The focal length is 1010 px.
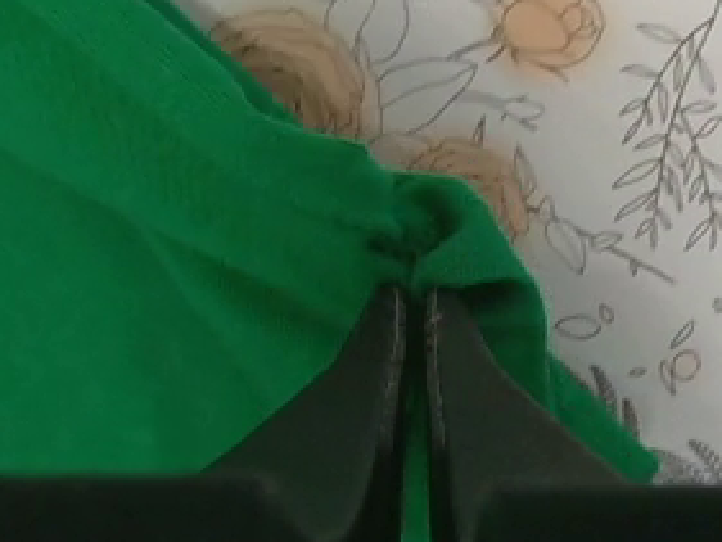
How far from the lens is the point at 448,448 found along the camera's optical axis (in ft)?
0.29

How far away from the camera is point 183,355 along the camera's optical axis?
0.20m

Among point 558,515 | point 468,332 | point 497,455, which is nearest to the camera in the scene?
point 558,515

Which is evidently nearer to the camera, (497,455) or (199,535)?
(199,535)

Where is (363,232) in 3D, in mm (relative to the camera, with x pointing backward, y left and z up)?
(-170, -1, 7)

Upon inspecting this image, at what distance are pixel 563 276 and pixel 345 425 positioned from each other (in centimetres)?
11.5

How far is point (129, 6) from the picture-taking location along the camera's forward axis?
168 mm

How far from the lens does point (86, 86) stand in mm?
176

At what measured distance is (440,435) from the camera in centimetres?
9.3

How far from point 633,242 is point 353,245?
6.1 cm

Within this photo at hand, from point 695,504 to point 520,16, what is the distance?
0.548ft

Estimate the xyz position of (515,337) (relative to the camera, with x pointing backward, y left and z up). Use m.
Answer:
(-0.171, -0.026, -0.011)

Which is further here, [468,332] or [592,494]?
[468,332]

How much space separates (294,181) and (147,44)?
0.03 m

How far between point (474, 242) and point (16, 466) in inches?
4.30

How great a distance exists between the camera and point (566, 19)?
0.621ft

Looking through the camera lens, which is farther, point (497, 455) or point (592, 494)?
point (497, 455)

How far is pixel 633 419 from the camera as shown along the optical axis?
207 millimetres

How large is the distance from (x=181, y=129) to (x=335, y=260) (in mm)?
35

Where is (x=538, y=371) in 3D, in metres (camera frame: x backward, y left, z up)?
(-0.177, -0.031, -0.017)

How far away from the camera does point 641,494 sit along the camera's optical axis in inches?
1.35

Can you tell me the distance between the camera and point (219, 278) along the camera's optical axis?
18.7 centimetres

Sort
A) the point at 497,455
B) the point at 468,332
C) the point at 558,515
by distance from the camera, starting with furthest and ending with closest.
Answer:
the point at 468,332
the point at 497,455
the point at 558,515
